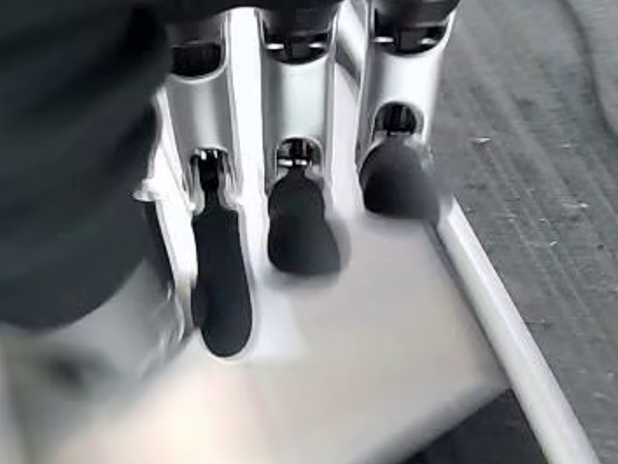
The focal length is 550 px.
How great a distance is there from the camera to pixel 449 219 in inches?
8.23

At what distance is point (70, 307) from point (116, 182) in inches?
1.19

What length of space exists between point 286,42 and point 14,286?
7.1 cm

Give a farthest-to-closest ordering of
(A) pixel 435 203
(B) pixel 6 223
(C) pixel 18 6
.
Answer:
(A) pixel 435 203 > (B) pixel 6 223 > (C) pixel 18 6

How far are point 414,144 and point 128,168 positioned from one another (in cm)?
7.6

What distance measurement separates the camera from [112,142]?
0.225ft

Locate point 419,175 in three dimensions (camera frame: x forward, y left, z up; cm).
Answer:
(13.1, -2.5, 1.3)

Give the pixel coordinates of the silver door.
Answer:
(249,457)

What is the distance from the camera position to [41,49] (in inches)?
2.11

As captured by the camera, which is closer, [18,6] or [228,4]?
[18,6]

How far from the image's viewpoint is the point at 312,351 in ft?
0.605

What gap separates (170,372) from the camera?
17.5 cm

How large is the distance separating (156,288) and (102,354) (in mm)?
28

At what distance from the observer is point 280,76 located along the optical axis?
0.127 m

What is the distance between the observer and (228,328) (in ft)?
0.420

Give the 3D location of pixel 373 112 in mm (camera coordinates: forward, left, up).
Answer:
(128, -14, 27)

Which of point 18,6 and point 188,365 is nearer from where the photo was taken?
point 18,6

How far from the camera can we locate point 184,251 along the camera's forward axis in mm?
142
